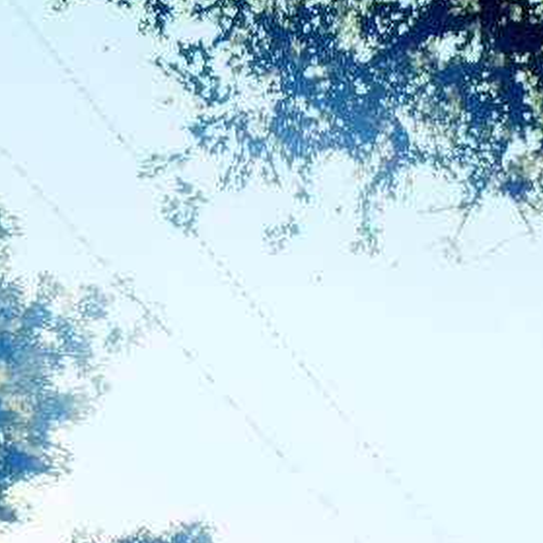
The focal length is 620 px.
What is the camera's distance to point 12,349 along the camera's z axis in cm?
2910

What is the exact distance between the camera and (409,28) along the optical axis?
1072 centimetres

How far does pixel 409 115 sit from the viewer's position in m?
12.3

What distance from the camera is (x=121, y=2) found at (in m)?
8.73

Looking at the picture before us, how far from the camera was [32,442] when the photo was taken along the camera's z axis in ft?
194
